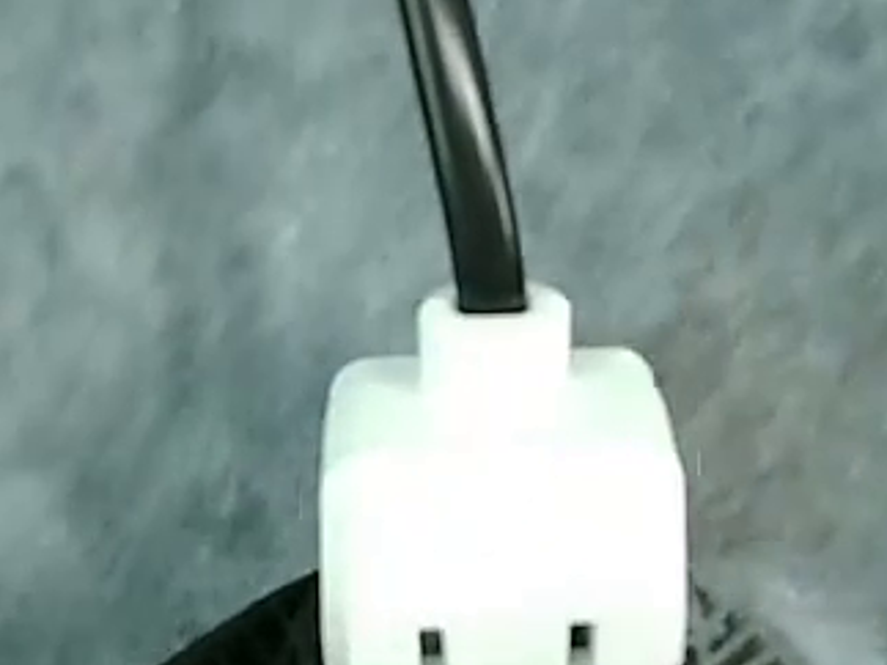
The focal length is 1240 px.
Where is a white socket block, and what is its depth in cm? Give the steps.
Position in the image: (503, 474)
Endpoints: (322, 588), (685, 588)
Size in pixels = 685 - 322 = 363 px
Actual size ≈ 3.1 cm
Distance = focal length * actual size / size in pixels = 1240 * 3.1 / 363 = 10.6 cm
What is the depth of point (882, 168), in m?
0.13
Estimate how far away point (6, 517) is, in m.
0.14
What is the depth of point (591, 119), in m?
0.13
